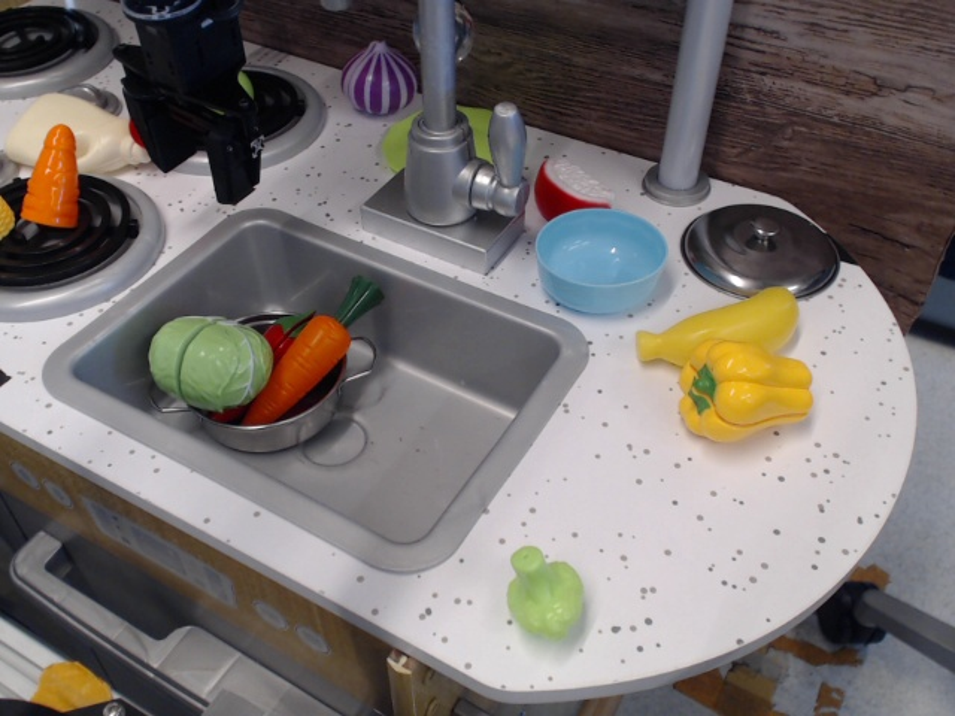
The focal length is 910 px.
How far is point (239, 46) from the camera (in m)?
0.49
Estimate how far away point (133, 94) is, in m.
0.51
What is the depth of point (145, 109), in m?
0.51
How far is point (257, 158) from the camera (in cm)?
51.2
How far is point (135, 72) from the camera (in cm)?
51.0
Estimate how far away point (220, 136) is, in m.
0.48
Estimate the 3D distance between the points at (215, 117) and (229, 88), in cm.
2.1
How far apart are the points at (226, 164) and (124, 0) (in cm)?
9.2
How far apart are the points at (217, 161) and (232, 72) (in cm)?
5.0
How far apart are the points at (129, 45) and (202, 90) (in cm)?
6.4
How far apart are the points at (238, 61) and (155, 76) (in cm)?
4.4
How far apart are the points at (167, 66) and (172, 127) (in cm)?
7.0
